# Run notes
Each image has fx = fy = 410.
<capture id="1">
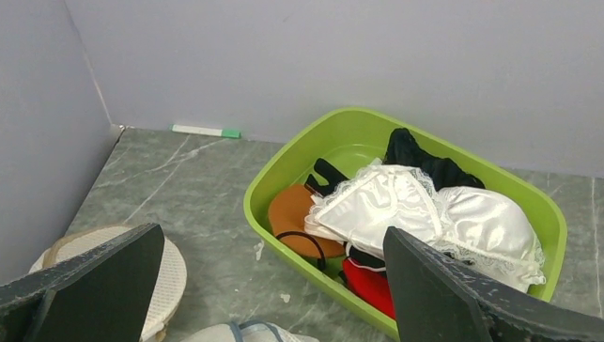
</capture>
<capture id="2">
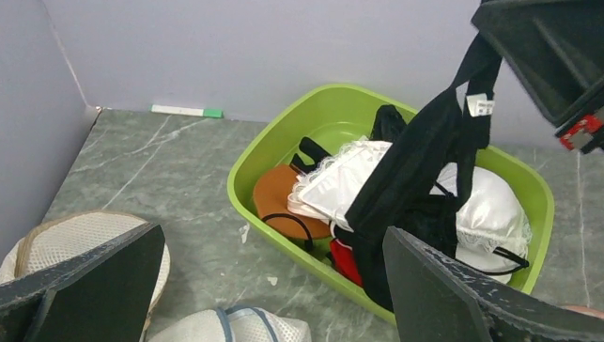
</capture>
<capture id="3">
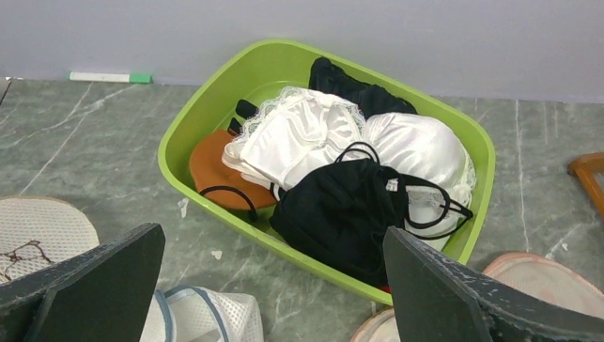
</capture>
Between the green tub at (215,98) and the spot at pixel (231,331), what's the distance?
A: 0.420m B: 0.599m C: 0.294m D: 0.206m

C

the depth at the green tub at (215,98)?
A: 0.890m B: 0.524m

B

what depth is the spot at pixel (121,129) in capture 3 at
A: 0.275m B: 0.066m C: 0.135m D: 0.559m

D

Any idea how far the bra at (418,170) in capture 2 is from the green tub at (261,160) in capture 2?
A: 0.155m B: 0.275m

B

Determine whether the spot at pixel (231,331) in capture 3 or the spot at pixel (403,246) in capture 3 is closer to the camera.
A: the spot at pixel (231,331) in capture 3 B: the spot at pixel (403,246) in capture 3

B

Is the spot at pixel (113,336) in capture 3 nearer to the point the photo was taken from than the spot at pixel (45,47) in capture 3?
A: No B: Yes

B

